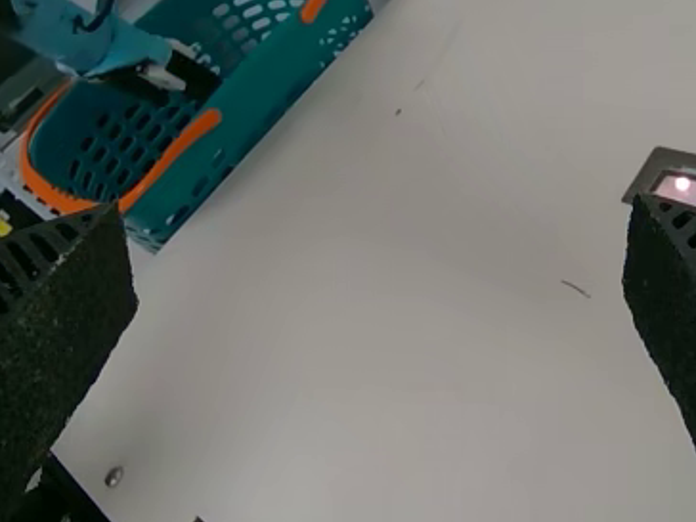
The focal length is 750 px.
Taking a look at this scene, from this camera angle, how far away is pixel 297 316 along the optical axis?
0.56 meters

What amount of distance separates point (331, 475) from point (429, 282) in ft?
0.47

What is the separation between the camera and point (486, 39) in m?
0.65

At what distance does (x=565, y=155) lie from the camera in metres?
0.52

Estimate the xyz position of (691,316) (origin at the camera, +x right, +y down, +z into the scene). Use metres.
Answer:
(0.042, 0.007, 0.088)

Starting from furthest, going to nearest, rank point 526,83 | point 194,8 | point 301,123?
point 194,8 > point 301,123 > point 526,83

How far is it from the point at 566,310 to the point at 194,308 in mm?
307

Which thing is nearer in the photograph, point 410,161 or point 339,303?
point 339,303

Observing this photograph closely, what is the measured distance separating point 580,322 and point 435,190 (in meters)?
0.17

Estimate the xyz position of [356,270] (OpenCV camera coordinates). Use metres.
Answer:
(0.007, 0.007, 0.554)

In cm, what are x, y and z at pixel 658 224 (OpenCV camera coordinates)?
(4.1, -0.5, 9.6)

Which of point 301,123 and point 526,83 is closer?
point 526,83

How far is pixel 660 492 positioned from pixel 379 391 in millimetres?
182

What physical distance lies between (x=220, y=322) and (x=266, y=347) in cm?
5.7

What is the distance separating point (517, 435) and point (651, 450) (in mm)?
73

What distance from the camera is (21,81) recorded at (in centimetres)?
124.0

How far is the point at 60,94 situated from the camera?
2.771 feet

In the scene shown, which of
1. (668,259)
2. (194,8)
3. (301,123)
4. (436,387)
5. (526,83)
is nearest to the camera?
(668,259)

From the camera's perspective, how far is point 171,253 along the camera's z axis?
0.68 meters

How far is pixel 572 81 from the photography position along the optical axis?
0.56 meters

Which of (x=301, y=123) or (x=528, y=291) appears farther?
(x=301, y=123)

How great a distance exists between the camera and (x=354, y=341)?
1.689ft

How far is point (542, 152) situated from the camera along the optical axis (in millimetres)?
533
